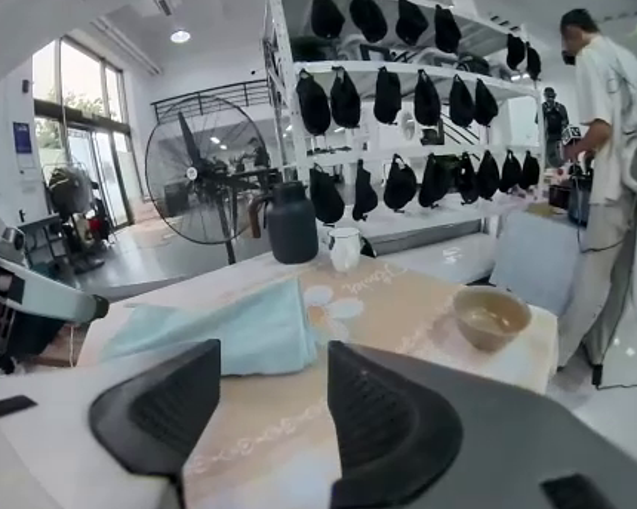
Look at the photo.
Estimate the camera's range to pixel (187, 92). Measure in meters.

From where the picture was taken, pixel (187, 92) is about 4.5 m away.

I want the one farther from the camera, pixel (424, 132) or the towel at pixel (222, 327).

Out of pixel (424, 132) and the towel at pixel (222, 327), the one further from the camera is pixel (424, 132).

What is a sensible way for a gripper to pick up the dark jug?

Grip it firmly by its handle or around its body and keep it upright in case there is liquid inside.

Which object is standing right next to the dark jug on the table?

A small white pitcher or cup is standing next to it.

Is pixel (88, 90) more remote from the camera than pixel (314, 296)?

Yes

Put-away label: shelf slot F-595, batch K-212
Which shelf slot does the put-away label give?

F-595

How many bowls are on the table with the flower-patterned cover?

There is one bowl on the table.

